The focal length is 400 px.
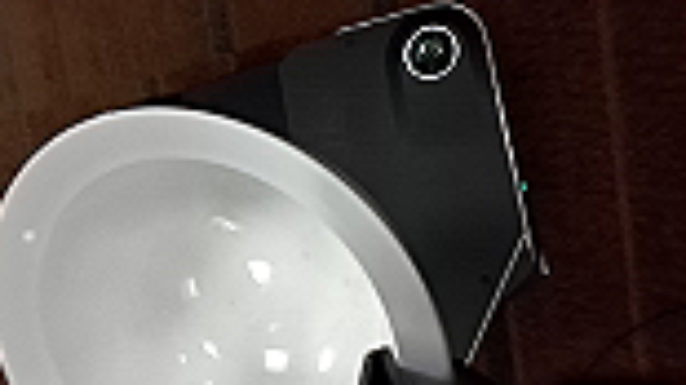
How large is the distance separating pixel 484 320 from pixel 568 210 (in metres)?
0.319

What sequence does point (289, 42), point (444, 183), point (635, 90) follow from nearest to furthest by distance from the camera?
point (444, 183) → point (635, 90) → point (289, 42)

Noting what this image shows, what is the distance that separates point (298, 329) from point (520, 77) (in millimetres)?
582

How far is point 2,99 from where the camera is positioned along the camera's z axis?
1.057 meters

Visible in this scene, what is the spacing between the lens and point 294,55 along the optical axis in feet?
1.521

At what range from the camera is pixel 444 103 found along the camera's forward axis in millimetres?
403

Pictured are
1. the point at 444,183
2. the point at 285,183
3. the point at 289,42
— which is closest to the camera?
the point at 285,183

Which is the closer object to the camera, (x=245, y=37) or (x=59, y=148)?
(x=59, y=148)

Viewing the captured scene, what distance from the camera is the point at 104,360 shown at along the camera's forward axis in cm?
15.3

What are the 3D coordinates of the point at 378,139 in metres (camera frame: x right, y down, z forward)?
(0.038, -0.057, 0.431)

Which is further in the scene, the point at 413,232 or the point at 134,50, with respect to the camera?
the point at 134,50

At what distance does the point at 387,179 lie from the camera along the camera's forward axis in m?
0.429

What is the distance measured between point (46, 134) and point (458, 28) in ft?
3.618

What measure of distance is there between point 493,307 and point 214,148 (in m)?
0.351

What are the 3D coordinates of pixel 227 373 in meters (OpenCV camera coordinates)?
(-0.045, 0.071, 0.158)

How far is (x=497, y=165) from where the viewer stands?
0.393 m

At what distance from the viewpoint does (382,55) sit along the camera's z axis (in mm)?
418

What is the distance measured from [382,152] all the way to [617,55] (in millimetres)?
412

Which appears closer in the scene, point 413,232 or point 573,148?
point 413,232

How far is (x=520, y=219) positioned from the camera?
1.275 feet

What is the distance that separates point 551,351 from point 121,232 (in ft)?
2.378

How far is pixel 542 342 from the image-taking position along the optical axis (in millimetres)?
672

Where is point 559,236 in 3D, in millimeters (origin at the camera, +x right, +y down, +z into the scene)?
(340, 70, 623)
